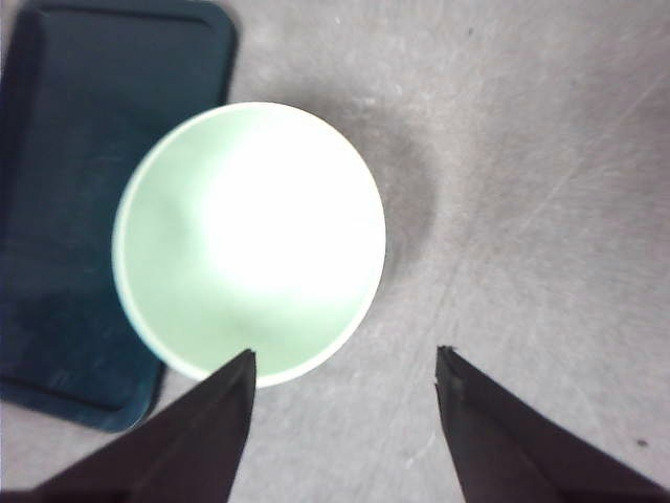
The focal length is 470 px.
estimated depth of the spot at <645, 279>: 245 millimeters
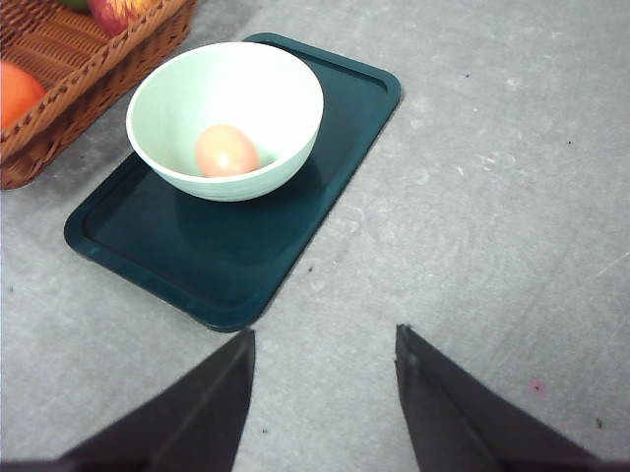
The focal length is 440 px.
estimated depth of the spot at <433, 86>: 402 millimeters
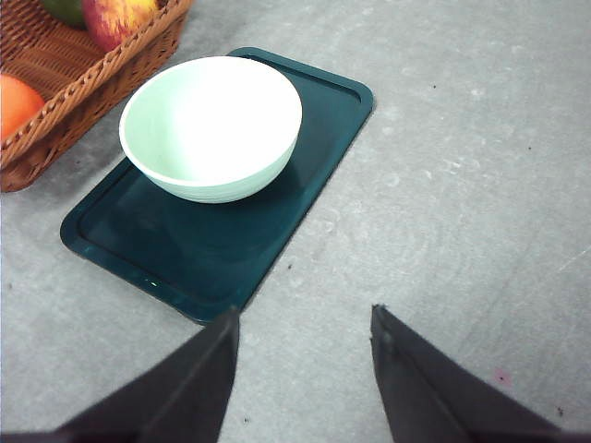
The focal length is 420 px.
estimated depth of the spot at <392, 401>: 101 millimeters
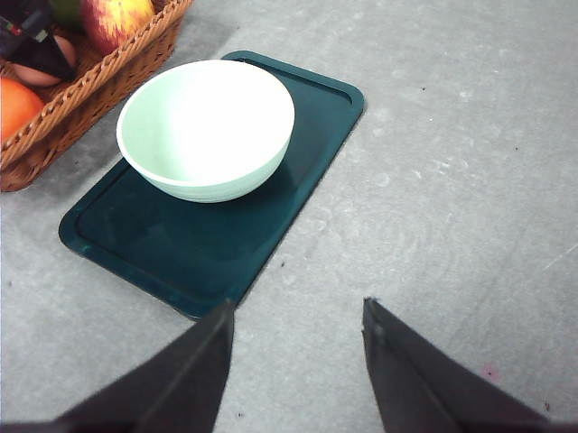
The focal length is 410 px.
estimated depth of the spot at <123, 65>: 363 millimeters
